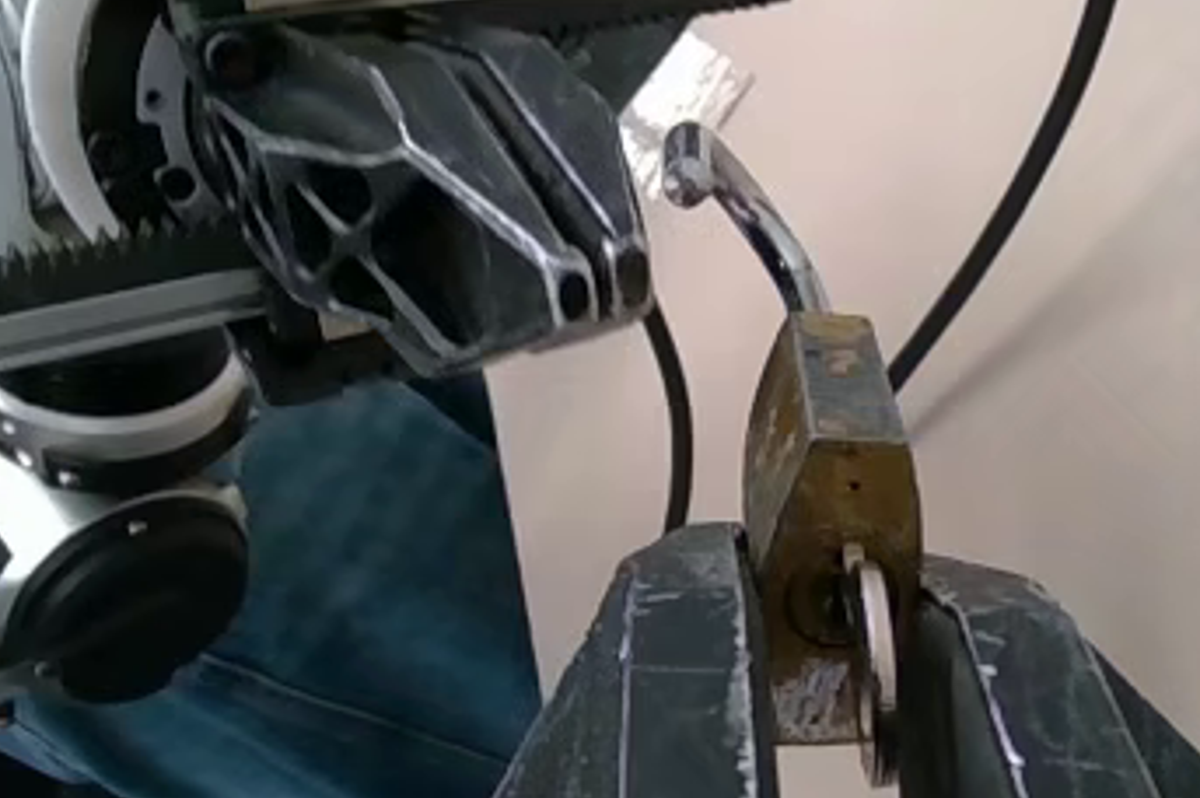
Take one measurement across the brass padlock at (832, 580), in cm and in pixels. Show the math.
Real span ≈ 3.3 cm
Opposite edges: (832, 313), (832, 743)
Apparent span = 743 − 313 = 430 px
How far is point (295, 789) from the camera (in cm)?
68.1
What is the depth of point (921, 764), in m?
0.085
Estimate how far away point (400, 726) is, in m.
0.663
